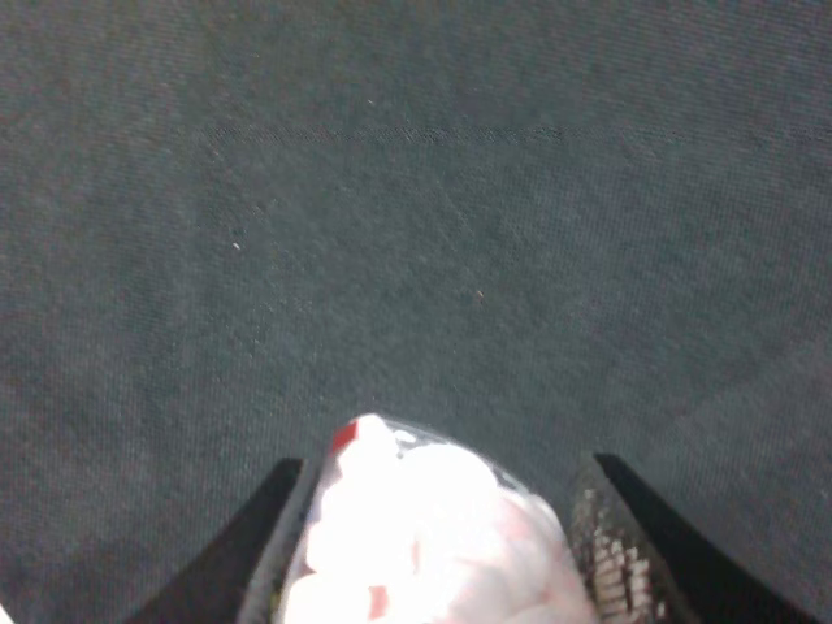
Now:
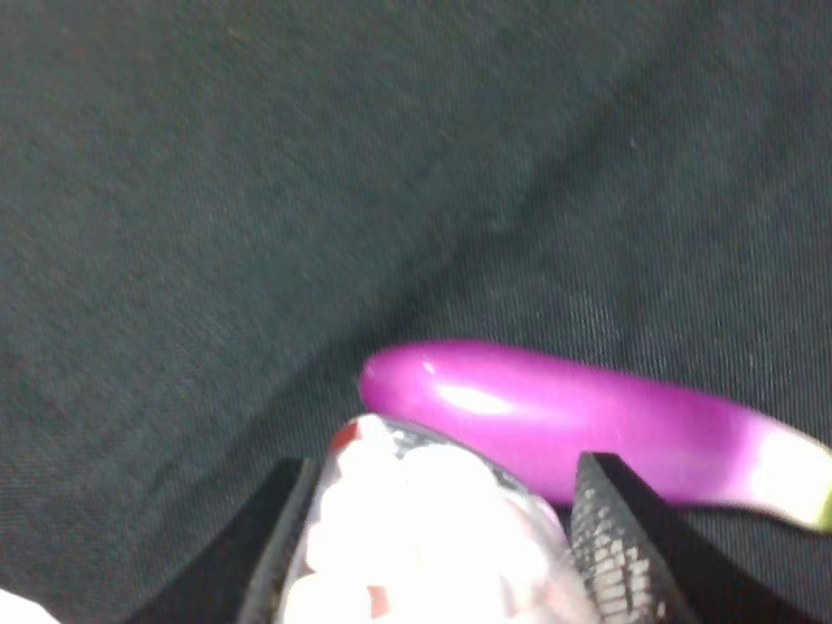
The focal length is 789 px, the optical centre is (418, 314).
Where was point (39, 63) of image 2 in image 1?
[298, 275]
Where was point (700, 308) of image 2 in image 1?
out of view
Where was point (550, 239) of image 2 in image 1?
hidden
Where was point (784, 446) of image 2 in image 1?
out of view
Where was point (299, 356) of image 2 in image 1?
hidden
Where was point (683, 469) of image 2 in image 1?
out of view
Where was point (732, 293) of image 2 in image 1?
out of view
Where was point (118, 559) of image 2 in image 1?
on the gripper
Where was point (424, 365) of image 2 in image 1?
out of view
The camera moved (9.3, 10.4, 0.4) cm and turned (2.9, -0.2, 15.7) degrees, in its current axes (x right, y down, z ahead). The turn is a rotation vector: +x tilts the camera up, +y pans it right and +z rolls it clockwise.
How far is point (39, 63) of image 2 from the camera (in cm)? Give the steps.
Same point in image 1: (298, 275)
Lens distortion: small
Corrected for the turn = (298, 275) rotated by (-2.9, 0.2, -15.7) degrees = (300, 348)
Parallax in y = 348 - 63 = 285 px
Pixels from centre = 348 - 314 = 34 px
Depth = (focal length * move down - pixels from centre * move ahead) / parallax = (789 * 10.4 - 34 * 0.4) / 285 = (8205.6 - 13.6) / 285 = 8192 / 285 = 28.7 cm
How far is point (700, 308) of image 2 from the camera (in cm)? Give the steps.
Same point in image 1: out of view, so can't triangulate
Depth ~ 29.8 cm
